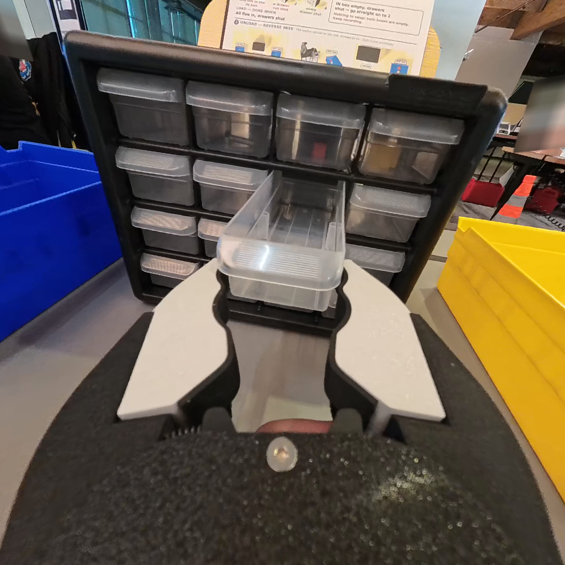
> Judging by depth only, is point [290, 197] nearer to the viewer than the blue bin at [43, 233]? Answer in JSON.
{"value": true}
> How much further from the lens than the yellow bin at [520, 305] is the dark banner at [65, 3] in centimetres? Answer in JSON.
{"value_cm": 47.2}
> Depth estimate for the black drawer cabinet at [100, 119], please. (in centimetres) Answer in JSON.
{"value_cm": 17.3}
> which one closer to camera, the white printed instruction sheet at [326, 19] or point [242, 198]? Answer in JSON.
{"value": "point [242, 198]"}
> distance from camera to point [166, 272] in centimetres? Answer in JSON.
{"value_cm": 24.0}
> I want to know how far point [401, 234] is from the camera. (in centimetres) Answer in JSON.
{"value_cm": 19.8}
> what's the real distance point [48, 67] to the dark banner at [65, 3]
(in centimetres) Answer in JSON.
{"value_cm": 41.4}
